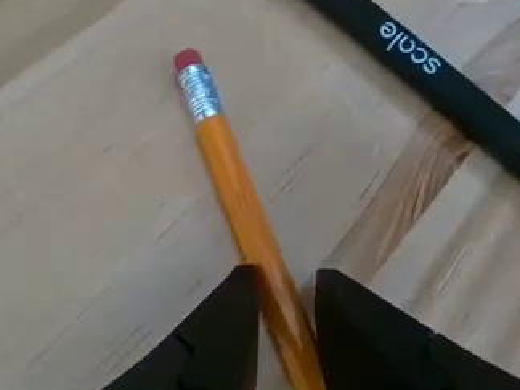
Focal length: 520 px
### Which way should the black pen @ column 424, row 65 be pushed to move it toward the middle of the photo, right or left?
left

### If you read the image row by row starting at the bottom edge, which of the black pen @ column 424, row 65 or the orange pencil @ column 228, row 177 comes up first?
the orange pencil

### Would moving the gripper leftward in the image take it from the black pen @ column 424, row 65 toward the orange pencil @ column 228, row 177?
yes

